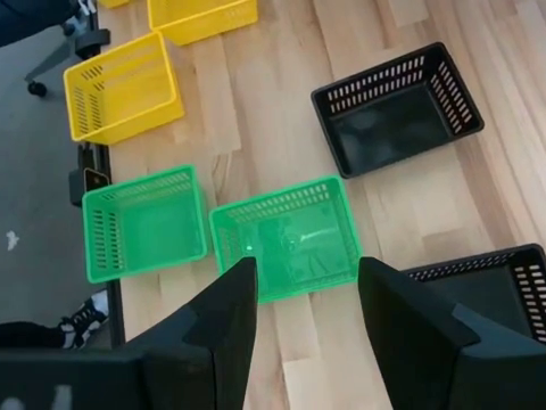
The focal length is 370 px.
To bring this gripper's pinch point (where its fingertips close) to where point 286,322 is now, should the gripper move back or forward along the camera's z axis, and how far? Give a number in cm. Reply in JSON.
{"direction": "forward", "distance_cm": 31.5}

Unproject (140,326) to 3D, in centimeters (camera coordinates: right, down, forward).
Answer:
(-16.7, 15.3, 46.3)

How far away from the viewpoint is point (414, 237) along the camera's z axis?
41.4 cm

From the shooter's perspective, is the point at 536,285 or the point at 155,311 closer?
the point at 536,285

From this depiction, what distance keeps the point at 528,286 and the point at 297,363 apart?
0.828ft

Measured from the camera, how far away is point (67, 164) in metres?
1.55

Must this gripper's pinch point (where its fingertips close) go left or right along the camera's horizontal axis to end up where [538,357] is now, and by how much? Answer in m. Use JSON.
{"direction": "right", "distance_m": 0.021}

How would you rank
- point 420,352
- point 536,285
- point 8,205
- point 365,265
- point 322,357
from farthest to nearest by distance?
point 8,205, point 322,357, point 536,285, point 365,265, point 420,352

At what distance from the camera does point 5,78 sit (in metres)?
1.74

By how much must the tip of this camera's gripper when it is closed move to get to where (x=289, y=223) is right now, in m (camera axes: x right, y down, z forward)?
(0.008, 0.004, 0.338)

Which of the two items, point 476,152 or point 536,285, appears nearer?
point 536,285

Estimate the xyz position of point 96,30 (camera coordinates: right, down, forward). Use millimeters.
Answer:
(-278, -274, 577)

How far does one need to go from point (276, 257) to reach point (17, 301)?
58.02 inches

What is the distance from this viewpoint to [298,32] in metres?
0.51

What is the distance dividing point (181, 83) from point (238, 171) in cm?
16.5

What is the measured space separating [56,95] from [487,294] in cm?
183.3

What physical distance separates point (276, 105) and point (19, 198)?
5.018ft

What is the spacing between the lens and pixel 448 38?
456 mm

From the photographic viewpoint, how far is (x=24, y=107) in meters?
1.67

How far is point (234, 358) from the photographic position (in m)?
0.07

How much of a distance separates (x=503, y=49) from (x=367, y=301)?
0.47m

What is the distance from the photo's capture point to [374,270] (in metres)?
0.10

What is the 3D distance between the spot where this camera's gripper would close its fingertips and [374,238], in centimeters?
33.2

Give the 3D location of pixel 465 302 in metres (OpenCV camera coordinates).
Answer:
(0.205, 0.103, 0.385)

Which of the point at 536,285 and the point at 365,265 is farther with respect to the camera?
the point at 536,285

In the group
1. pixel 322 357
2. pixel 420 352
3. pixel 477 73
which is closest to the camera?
pixel 420 352

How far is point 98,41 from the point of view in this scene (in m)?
0.57
